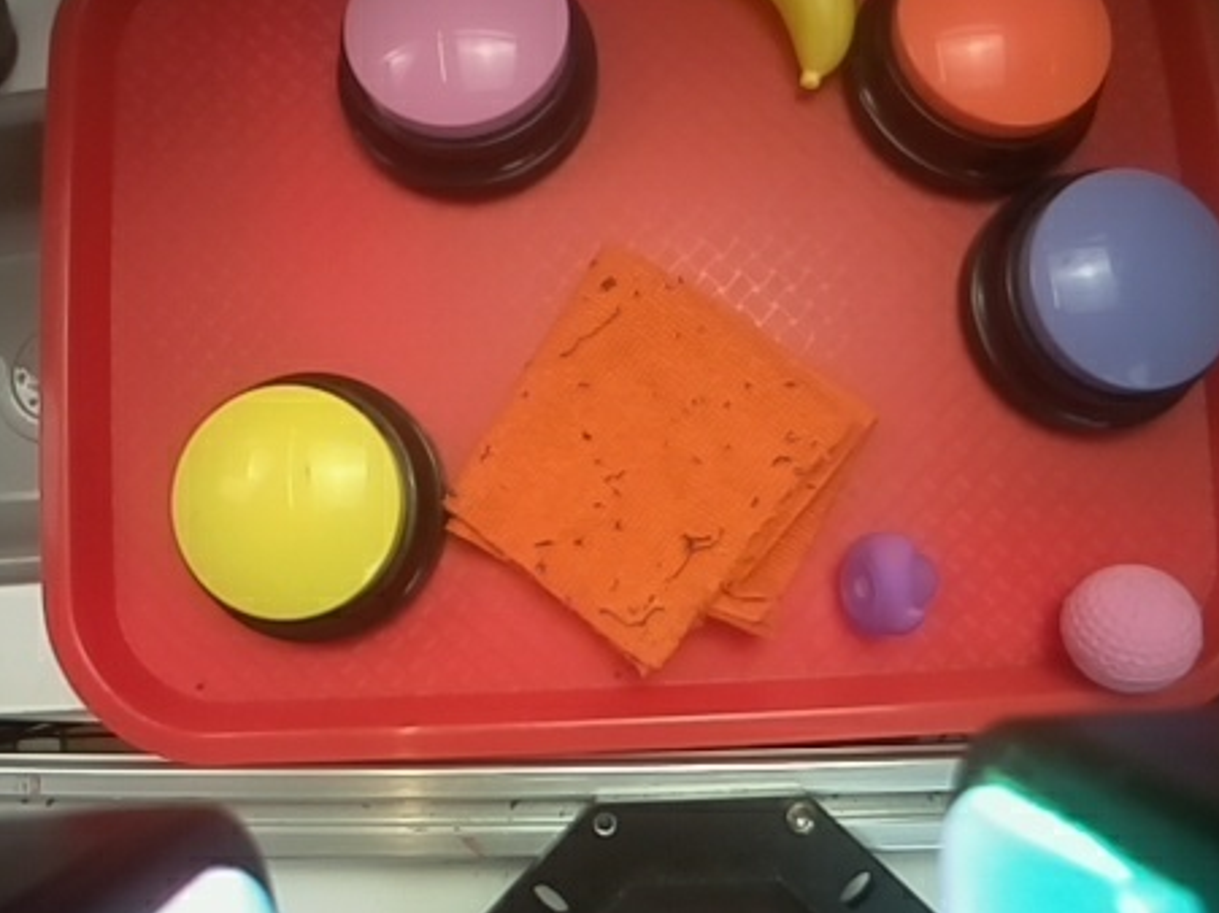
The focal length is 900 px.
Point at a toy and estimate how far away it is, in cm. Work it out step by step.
Pixel: (890, 587)
Opposite edges: (887, 533), (887, 636)
Span in the image = 636 - 533 = 103 px
Physical span ≈ 3.1 cm
Depth = focal length * physical span / span in the image = 900 * 3.1 / 103 = 27.1 cm
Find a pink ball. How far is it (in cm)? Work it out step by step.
Pixel: (1133, 628)
Opposite edges: (1060, 629), (1201, 629)
Span in the image = 1201 - 1060 = 141 px
Physical span ≈ 4.0 cm
Depth = focal length * physical span / span in the image = 900 * 4.0 / 141 = 25.5 cm
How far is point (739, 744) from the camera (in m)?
0.279
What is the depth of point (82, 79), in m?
0.285
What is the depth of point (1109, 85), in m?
0.303
